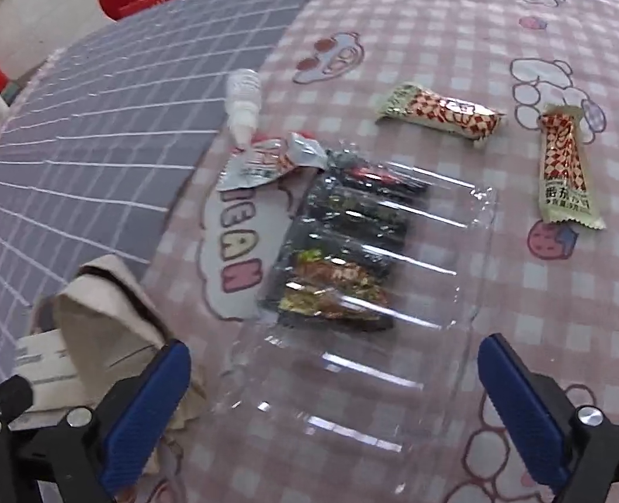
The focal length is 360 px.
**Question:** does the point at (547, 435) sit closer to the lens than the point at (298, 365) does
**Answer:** yep

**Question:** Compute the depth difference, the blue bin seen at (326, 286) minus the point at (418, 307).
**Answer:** There isn't a blue bin in this view.

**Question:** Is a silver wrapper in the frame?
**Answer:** yep

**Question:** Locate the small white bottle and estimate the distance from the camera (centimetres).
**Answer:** (245, 99), 21.1cm

